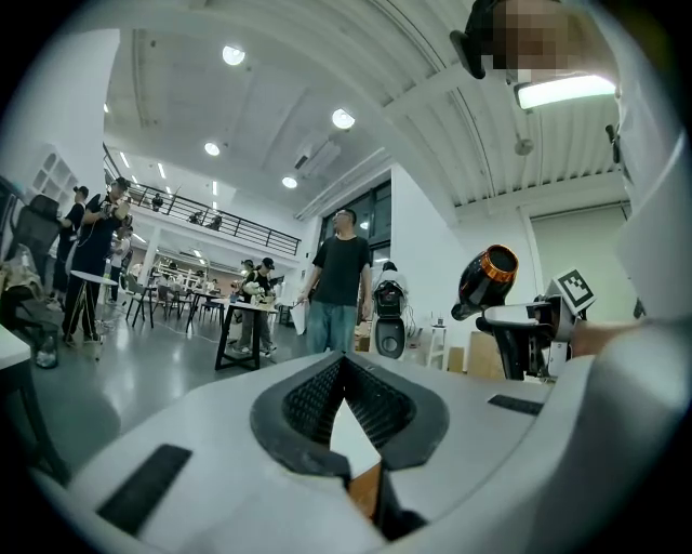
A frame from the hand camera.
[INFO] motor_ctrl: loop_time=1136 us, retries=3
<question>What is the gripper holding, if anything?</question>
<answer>The gripper doesn't appear to be holding anything.</answer>
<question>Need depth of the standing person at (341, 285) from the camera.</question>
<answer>1.35 m.</answer>
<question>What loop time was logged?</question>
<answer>1136 us</answer>
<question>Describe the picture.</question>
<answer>A fisheye view of a bright, white-walled indoor space with a mezzanine, tables and several people, seen past a black gripper in the foreground.</answer>
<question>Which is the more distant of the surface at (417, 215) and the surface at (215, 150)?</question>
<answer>The surface at (215, 150).</answer>
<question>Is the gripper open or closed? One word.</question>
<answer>Closed</answer>
